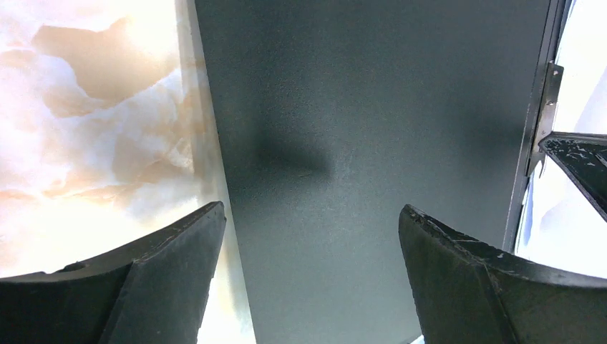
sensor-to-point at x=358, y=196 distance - 20.3 centimeters
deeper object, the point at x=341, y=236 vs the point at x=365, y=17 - the point at x=341, y=236
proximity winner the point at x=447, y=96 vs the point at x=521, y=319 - the point at x=521, y=319
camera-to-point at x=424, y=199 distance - 23.7 centimeters
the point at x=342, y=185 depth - 19.4 centimeters
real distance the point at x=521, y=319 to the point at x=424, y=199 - 18.1 centimeters
